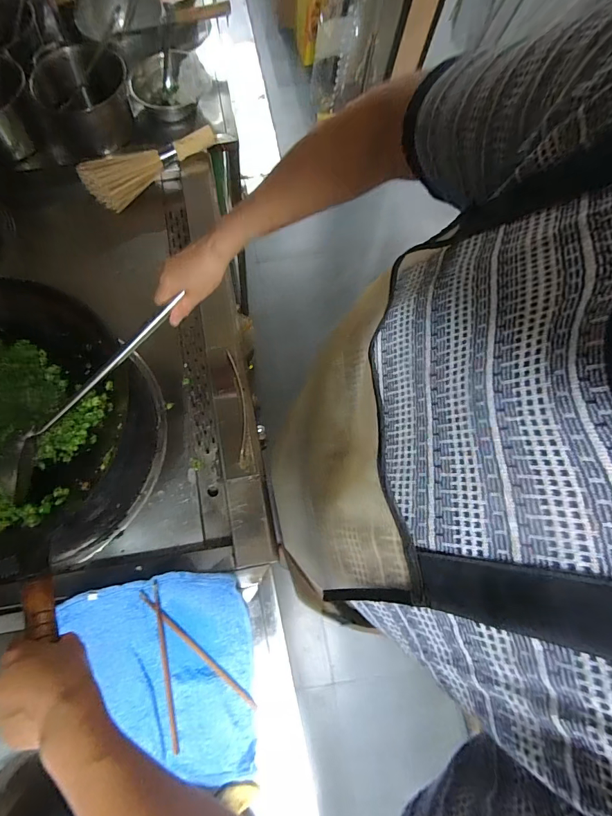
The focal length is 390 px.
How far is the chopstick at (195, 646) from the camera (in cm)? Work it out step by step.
Opposite edges: (141, 592), (255, 709)
Real size parallel to the image plane ≈ 23.9 cm
Size in the image = √((255 - 141)² + (709 - 592)²) = 163 px
Depth = focal length × real size / size in the image = 390 × 23.9 / 163 = 57.2 cm
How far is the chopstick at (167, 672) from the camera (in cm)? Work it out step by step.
Opposite edges: (157, 591), (178, 754)
Real size parallel to the image plane ≈ 23.8 cm
Size in the image = √((178 - 157)² + (754 - 591)²) = 164 px
Depth = focal length × real size / size in the image = 390 × 23.8 / 164 = 56.6 cm
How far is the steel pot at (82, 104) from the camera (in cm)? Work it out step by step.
Opposite edges: (75, 43), (75, 164)
Real size parallel to the image plane ≈ 25.9 cm
Size in the image = 164 - 43 = 121 px
Depth = focal length × real size / size in the image = 390 × 25.9 / 121 = 83.5 cm
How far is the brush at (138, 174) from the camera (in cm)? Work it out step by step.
Opposite edges: (81, 182), (218, 140)
Real size parallel to the image plane ≈ 31.1 cm
Size in the image = √((218 - 81)² + (182 - 140)²) = 143 px
Depth = focal length × real size / size in the image = 390 × 31.1 / 143 = 84.8 cm
